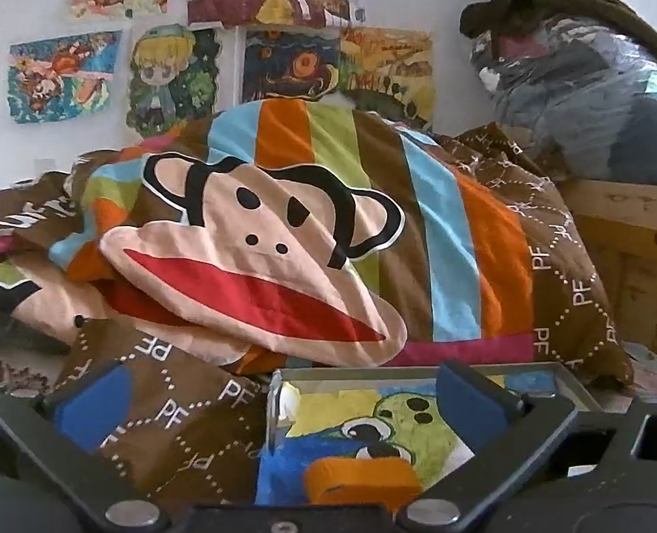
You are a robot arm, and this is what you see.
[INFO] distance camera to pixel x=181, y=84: 1.36m
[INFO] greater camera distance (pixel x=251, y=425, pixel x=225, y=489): pixel x=251, y=425
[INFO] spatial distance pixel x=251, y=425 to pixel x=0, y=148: 1.38m
